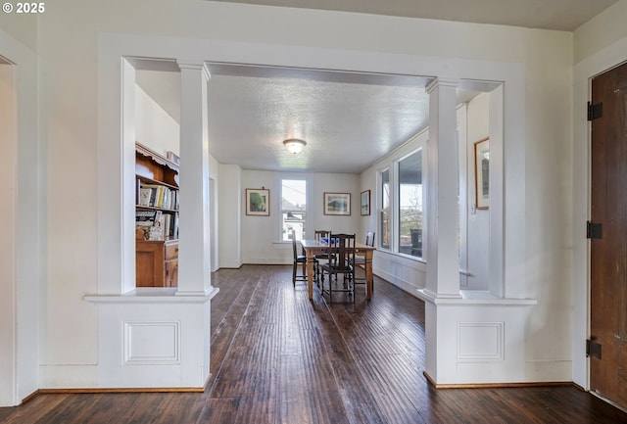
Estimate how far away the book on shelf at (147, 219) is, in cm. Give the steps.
Edge pixels: (135, 219), (161, 219)
True size ~ 27.8 cm
Size in the image = 161 - 135 = 26 px
Focal length ~ 280 px
Distance = focal length * true size / size in the image = 280 * 27.8 / 26 = 299.4 cm
